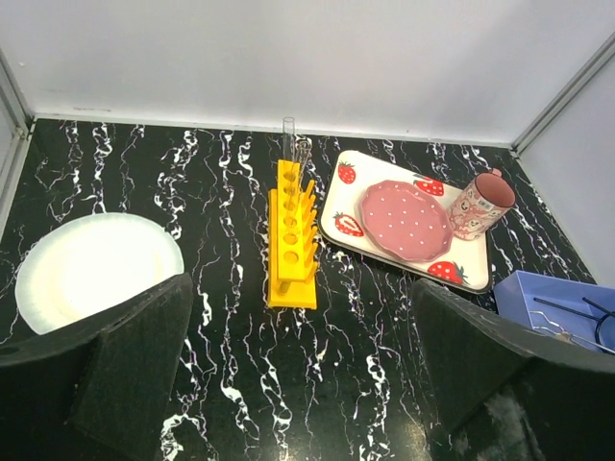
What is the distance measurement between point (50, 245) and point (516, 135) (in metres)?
1.112

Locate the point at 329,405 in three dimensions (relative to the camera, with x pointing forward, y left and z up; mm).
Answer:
(529, -29, -244)

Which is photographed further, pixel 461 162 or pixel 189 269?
pixel 461 162

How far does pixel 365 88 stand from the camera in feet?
2.654

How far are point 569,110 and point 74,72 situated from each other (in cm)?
109.7

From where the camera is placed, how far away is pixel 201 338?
1.764 feet

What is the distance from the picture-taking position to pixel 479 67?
0.817 m

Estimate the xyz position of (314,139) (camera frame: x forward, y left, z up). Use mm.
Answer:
(840, -13, 212)

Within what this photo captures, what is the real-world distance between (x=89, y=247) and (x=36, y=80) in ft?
1.142

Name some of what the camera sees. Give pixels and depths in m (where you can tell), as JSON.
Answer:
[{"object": "rack", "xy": [291, 240], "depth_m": 0.566}, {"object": "glass tube", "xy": [288, 142]}]

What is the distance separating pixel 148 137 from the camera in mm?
726

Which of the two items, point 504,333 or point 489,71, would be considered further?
point 489,71

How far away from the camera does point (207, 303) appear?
0.569 m

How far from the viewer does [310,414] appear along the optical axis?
20.33 inches

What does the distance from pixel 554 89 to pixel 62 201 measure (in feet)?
3.602

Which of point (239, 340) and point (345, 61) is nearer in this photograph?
point (239, 340)

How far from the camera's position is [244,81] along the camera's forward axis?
29.06 inches

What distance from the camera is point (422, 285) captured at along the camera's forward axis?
0.138 meters
